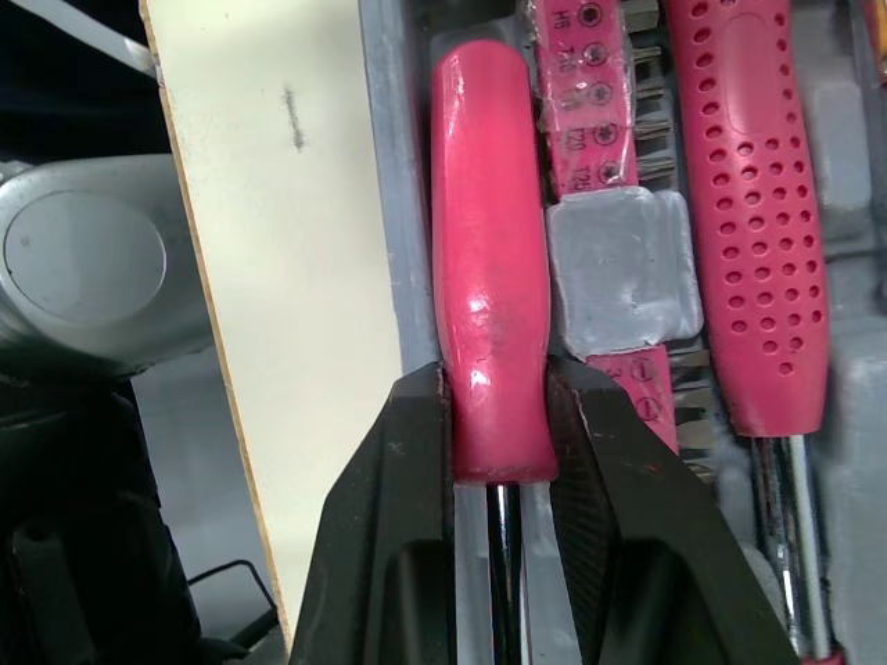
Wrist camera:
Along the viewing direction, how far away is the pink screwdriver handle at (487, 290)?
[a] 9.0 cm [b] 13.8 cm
[a] 9.0 cm
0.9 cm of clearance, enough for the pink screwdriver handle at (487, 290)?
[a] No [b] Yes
[a] No
